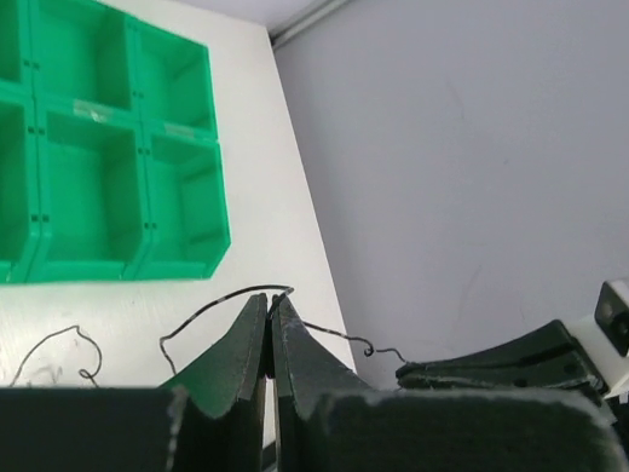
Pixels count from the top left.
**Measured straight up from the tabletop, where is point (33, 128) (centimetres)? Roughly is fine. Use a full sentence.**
Measured up from the tabletop, point (33, 128) is at 8 cm.

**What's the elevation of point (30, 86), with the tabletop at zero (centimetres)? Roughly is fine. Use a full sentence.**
Relative to the tabletop, the height of point (30, 86) is 8 cm.

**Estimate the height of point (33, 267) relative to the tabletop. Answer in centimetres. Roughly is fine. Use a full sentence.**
Relative to the tabletop, the height of point (33, 267) is 5 cm.

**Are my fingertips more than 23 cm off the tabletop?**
Yes

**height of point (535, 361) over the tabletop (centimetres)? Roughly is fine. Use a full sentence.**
Relative to the tabletop, the height of point (535, 361) is 43 cm.

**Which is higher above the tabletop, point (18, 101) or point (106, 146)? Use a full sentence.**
Of point (18, 101) and point (106, 146), point (18, 101) is higher.

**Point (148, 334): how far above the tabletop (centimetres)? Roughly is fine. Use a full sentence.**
Relative to the tabletop, the height of point (148, 334) is 0 cm.

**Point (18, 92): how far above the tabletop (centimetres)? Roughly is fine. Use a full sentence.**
Point (18, 92) is 8 cm above the tabletop.

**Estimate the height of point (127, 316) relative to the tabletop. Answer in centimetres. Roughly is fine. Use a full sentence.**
Measured up from the tabletop, point (127, 316) is at 0 cm.

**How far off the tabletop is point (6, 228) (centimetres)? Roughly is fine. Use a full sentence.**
Measured up from the tabletop, point (6, 228) is at 3 cm.

